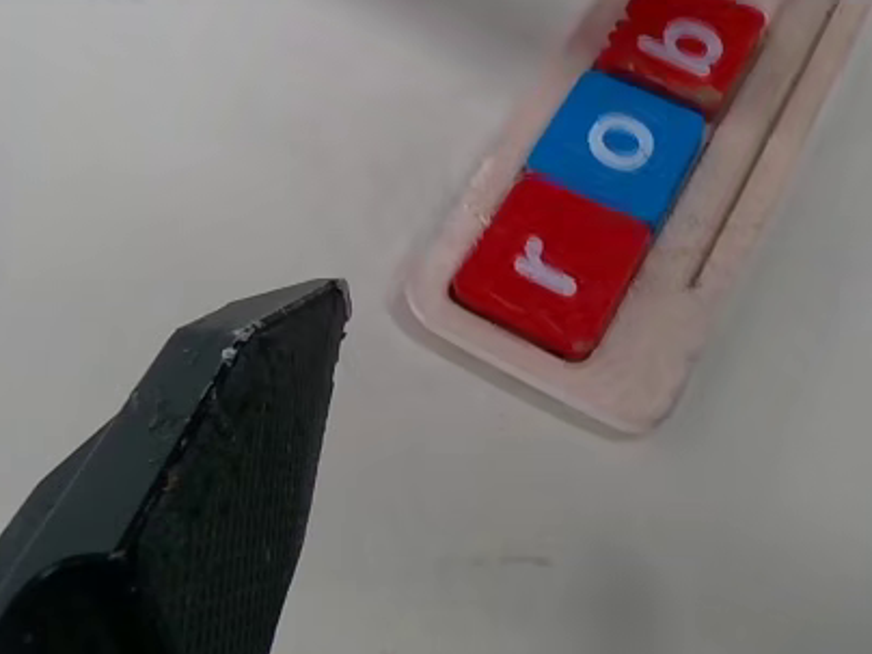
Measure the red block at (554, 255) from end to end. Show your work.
Physical size: about 3.0 cm
Edges: (516, 334), (583, 198)
Apparent size = sqrt((583 - 516)^2 + (334 - 198)^2) = 152 px
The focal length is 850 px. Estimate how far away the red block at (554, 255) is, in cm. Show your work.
Depth = focal length * physical size / apparent size = 850 * 3.0 / 152 = 16.8 cm
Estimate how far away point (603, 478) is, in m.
0.16
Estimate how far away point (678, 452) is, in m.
0.16
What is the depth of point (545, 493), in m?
0.16
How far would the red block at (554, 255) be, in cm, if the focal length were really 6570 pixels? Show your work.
Depth = focal length * physical size / apparent size = 6570 * 3.0 / 152 = 129.7 cm
